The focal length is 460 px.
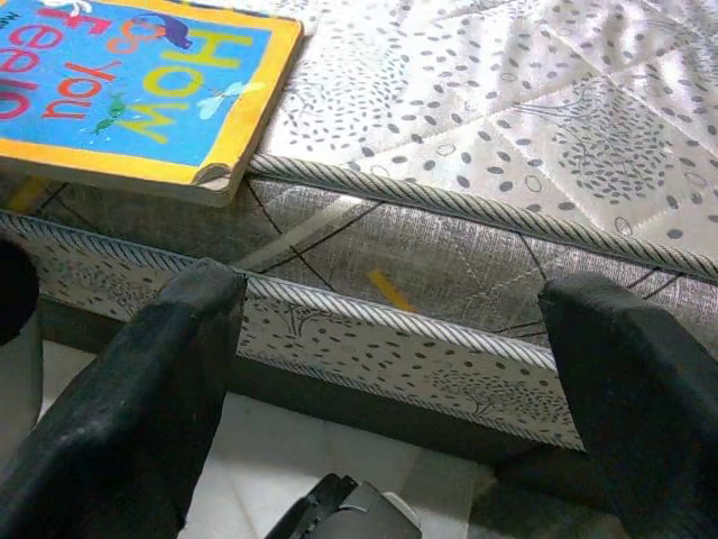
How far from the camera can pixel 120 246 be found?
26.9 centimetres

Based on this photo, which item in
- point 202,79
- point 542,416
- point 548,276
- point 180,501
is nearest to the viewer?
point 180,501

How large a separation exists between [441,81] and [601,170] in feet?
0.350

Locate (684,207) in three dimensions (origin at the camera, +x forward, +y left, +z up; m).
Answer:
(0.234, -0.167, 0.030)

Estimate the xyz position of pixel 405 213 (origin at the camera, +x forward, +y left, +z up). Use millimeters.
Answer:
(226, -22, 26)

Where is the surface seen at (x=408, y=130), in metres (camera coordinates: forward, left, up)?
(0.253, -0.027, 0.075)

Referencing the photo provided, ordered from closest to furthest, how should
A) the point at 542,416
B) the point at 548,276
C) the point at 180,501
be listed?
1. the point at 180,501
2. the point at 548,276
3. the point at 542,416

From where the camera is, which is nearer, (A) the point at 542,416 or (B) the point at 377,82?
(B) the point at 377,82

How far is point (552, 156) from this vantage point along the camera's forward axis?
24.8 cm

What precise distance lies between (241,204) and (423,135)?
10.6cm

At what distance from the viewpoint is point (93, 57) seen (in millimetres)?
255

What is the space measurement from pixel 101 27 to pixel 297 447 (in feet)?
1.506

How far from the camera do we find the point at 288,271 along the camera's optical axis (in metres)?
0.254

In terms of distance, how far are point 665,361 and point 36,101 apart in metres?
0.282

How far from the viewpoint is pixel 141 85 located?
0.805 feet

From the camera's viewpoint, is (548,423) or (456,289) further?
(548,423)

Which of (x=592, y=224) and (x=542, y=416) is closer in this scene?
(x=592, y=224)

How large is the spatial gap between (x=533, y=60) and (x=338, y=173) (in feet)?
0.541

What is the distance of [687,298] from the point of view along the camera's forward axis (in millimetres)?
213

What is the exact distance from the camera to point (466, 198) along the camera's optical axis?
0.739ft

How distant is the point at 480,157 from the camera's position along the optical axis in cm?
24.5

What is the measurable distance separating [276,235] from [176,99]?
0.090 m

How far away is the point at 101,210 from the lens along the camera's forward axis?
26.0cm
